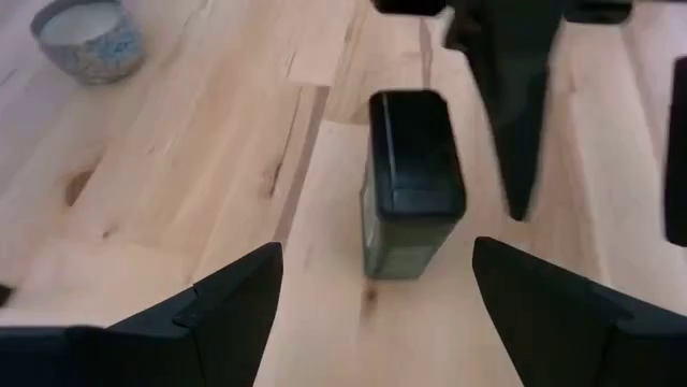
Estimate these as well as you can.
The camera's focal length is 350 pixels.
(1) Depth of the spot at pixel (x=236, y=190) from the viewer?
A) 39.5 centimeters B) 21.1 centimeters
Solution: B
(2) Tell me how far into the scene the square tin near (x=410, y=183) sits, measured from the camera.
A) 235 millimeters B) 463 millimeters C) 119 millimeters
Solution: C
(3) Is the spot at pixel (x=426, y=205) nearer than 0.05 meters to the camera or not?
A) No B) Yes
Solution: A
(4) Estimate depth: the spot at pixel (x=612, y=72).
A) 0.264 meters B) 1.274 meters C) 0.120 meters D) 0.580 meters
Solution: A
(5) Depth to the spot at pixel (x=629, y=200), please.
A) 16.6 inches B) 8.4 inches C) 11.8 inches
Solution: B
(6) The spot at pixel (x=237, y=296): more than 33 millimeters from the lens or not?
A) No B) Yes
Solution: B
